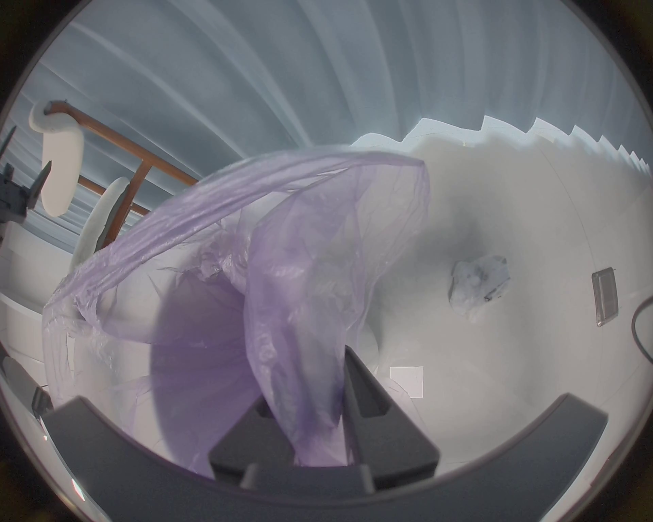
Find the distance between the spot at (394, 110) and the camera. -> Close to 31.6 centimetres.
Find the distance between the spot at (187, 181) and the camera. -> Close to 37.8 centimetres.
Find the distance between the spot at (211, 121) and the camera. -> Close to 31.9 centimetres.
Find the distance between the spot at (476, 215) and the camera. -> Close to 29.2 centimetres.
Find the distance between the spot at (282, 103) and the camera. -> Close to 29.9 centimetres.
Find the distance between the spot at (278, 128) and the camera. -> Close to 43.6 centimetres.
